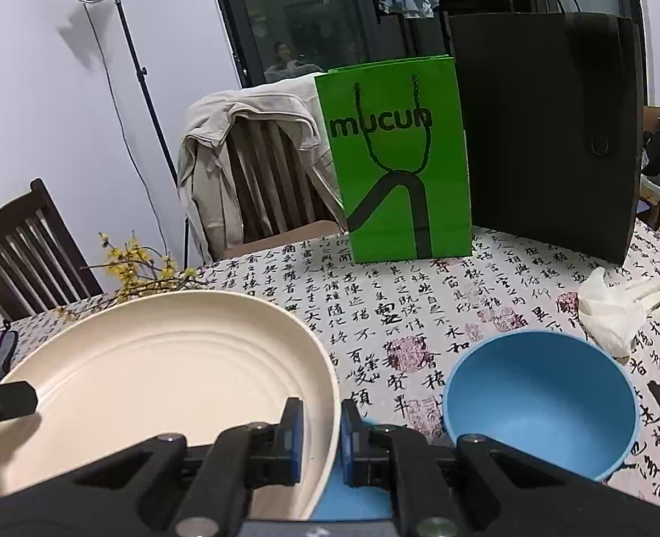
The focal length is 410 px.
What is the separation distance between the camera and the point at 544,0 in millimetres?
2723

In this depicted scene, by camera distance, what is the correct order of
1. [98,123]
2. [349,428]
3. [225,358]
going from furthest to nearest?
[98,123] → [225,358] → [349,428]

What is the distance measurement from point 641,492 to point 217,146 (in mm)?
1262

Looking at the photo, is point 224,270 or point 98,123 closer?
point 224,270

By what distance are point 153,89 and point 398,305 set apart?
5.204 feet

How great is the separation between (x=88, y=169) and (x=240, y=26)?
97.0cm

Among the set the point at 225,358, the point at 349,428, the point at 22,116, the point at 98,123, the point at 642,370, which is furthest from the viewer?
the point at 98,123

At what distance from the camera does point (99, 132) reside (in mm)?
1540

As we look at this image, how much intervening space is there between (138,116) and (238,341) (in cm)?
174.2

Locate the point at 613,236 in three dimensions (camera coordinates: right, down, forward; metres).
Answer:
(0.391, -0.054, 0.467)

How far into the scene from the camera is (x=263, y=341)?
200 millimetres

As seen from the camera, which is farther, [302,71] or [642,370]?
[302,71]

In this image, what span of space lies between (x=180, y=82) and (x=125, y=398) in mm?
1775

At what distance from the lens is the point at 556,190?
0.502 meters

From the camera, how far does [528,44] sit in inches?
16.64

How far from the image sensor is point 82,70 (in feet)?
4.666

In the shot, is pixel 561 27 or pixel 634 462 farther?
pixel 561 27

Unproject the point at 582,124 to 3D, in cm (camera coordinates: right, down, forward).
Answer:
(31.9, -19.2, 42.6)

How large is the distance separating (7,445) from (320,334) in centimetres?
37.6

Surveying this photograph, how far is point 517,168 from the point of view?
534mm

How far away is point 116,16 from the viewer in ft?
4.399

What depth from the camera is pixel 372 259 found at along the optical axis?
1.985 feet

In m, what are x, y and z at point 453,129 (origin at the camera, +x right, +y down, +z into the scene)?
(0.155, -0.178, 0.479)
